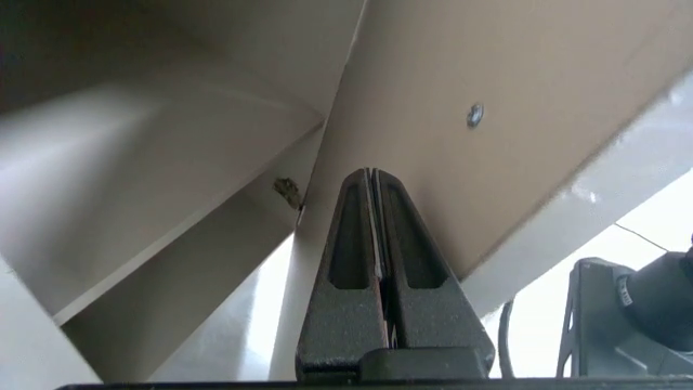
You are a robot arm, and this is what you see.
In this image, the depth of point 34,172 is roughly thirty-three centimetres.
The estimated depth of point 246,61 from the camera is fifty-two centimetres.
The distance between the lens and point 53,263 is twenty-eight centimetres.
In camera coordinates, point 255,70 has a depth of fifty-two centimetres.
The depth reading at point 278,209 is sixty-eight centimetres.
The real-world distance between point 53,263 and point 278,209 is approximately forty-one centimetres.
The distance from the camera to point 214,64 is fifty-three centimetres.
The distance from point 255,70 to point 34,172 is thirty centimetres.
